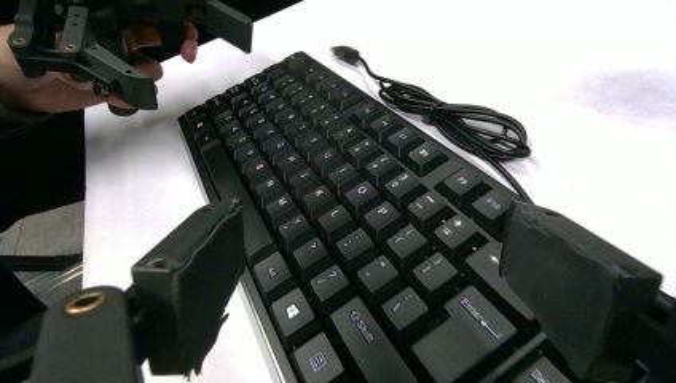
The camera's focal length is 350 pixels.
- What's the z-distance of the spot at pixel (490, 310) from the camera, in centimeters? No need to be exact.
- Around 13 cm
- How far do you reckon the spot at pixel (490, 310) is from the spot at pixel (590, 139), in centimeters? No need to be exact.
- Around 13 cm
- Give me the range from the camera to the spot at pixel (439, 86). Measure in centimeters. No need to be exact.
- Around 26 cm
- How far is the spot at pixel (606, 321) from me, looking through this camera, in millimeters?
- Around 61 mm
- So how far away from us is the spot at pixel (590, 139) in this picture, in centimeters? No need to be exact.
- Around 19 cm
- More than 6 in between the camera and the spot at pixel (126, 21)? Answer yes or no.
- Yes
